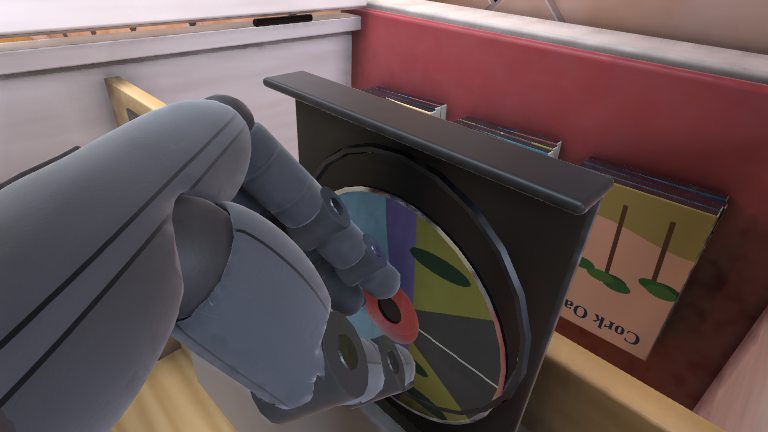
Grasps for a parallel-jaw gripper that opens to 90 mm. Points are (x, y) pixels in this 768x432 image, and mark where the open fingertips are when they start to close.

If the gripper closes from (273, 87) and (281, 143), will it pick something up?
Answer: No

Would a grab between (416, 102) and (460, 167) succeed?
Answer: No

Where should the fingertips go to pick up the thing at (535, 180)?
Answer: [[436, 93], [439, 172]]

